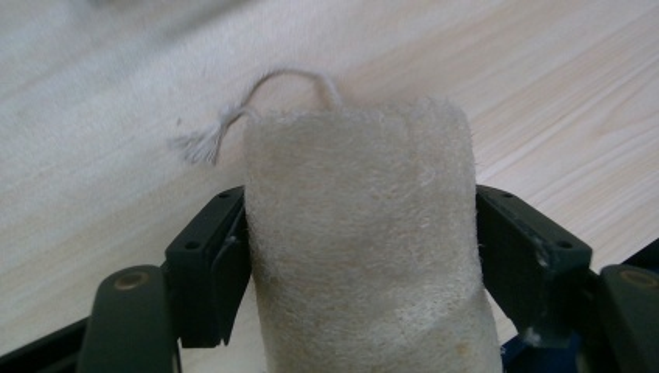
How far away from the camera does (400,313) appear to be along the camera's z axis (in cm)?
7.2

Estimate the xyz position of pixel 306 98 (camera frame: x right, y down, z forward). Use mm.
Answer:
(-7, -30, 117)

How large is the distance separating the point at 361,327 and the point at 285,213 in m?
0.029

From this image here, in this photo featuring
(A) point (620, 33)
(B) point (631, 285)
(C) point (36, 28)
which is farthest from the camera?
(A) point (620, 33)

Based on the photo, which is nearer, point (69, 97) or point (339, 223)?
point (339, 223)

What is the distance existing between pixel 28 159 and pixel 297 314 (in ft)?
0.314

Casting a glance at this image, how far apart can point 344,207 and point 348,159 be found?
1.0 cm

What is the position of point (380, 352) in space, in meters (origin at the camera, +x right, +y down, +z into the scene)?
(0.011, 0.035, 0.071)

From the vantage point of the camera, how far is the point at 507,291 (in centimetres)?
7.9

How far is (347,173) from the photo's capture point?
0.071 m

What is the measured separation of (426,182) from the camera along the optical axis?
7.3 centimetres

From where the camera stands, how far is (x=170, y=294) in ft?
0.211

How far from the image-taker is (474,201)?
3.25 inches

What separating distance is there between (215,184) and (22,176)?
56mm

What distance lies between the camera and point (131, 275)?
0.215 ft

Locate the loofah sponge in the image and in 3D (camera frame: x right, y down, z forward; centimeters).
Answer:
[361,240], at (0.7, 1.2, 7.2)

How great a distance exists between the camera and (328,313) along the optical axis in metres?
0.073

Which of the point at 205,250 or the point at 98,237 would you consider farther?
the point at 98,237
